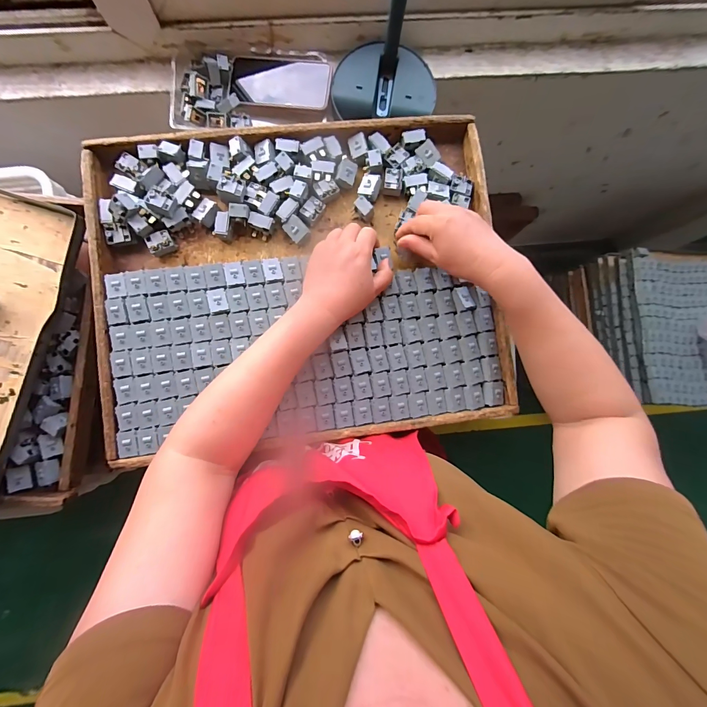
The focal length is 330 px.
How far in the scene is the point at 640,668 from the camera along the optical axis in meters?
0.168

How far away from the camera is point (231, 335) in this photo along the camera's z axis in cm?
40.8

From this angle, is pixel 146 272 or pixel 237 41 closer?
pixel 146 272

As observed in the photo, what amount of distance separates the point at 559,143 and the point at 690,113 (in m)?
0.242

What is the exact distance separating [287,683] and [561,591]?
6.50 inches

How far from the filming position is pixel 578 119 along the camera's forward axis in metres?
0.676

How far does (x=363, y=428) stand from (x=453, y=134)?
41.0cm

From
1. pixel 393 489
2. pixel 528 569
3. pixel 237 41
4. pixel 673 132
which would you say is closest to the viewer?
pixel 528 569

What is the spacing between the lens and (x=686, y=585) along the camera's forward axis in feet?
0.670

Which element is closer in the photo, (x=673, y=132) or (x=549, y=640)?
(x=549, y=640)

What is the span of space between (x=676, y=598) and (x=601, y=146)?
944 mm

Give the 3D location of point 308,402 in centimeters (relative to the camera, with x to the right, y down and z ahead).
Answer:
(-5.5, 6.0, 40.8)

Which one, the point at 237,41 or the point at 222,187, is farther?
the point at 237,41

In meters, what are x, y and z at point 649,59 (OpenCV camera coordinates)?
(0.502, -0.499, 0.564)

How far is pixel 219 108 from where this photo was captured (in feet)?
1.690

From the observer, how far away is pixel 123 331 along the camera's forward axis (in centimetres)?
40.5

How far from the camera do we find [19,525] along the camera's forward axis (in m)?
1.648

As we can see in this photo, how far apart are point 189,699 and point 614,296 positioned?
1183mm

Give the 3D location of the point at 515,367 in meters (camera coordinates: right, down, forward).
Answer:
(0.202, 0.017, 0.416)

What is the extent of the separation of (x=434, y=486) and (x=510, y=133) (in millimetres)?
757

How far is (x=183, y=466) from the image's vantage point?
29.2 centimetres

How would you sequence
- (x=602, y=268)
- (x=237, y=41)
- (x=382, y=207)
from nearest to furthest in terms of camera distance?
(x=382, y=207) → (x=237, y=41) → (x=602, y=268)

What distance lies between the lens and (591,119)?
0.677 metres
